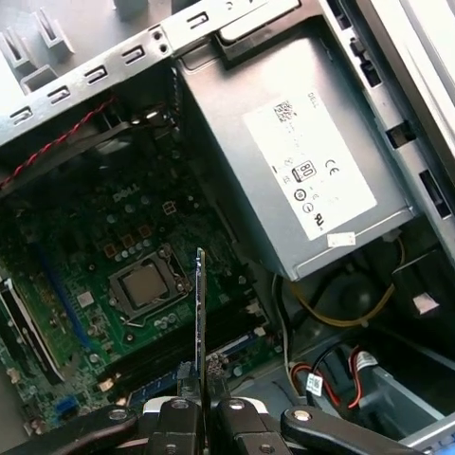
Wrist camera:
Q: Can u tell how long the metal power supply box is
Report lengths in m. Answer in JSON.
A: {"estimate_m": 0.119}
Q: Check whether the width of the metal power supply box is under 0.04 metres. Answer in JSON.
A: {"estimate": false}
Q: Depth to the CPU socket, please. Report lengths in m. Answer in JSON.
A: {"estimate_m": 0.345}
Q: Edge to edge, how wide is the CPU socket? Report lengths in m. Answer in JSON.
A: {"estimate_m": 0.048}
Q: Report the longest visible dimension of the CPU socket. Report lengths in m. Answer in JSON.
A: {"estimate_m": 0.067}
